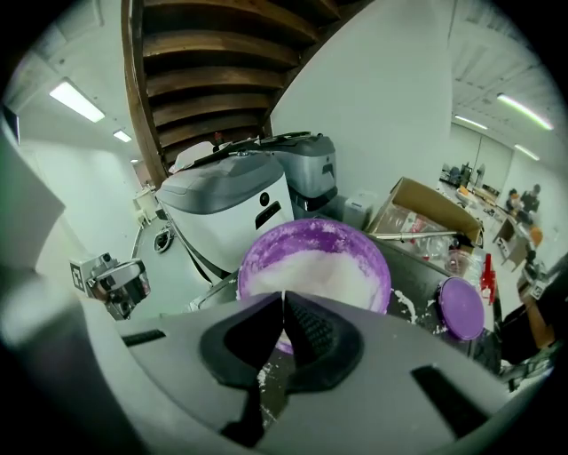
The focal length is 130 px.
### Tell me the distance between the camera and the surface at 294,259. A rough figure will do.
Estimated at 0.23m.

### Tell me the distance between the camera and the surface at 306,148. A rough figure will do.
Estimated at 0.77m.

### Tell me the distance between the camera and the surface at 371,200. A rough figure will do.
Estimated at 0.84m.

### Tell me the distance between the camera and the surface at 185,200. A rough figure will do.
Estimated at 0.35m.

### Tell me the distance between the camera and the surface at 394,211. A rough figure will do.
Estimated at 0.64m.

### Tell me the distance between the camera and the surface at 391,291. A rough figure will do.
Estimated at 0.23m.

